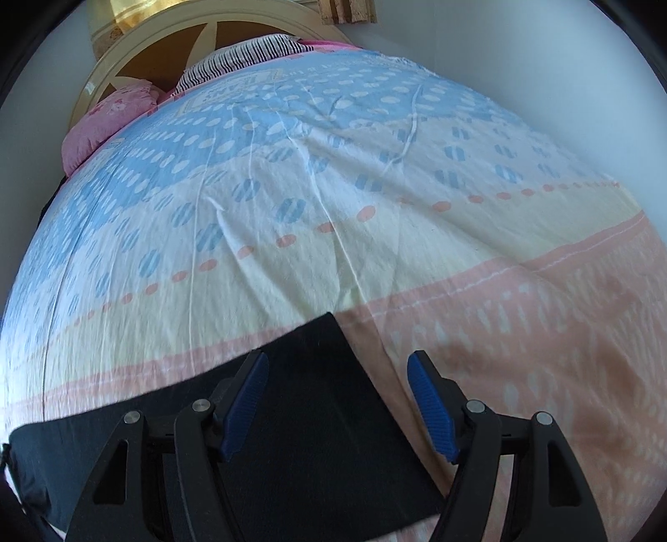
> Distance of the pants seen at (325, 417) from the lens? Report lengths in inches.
4.4 in
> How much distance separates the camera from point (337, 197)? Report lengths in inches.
7.6 in
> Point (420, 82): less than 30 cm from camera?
No
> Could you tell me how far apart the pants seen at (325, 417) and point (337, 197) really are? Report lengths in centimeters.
15.5 cm
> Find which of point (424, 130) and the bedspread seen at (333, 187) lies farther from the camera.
Point (424, 130)
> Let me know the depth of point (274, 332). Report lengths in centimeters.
14.4 cm
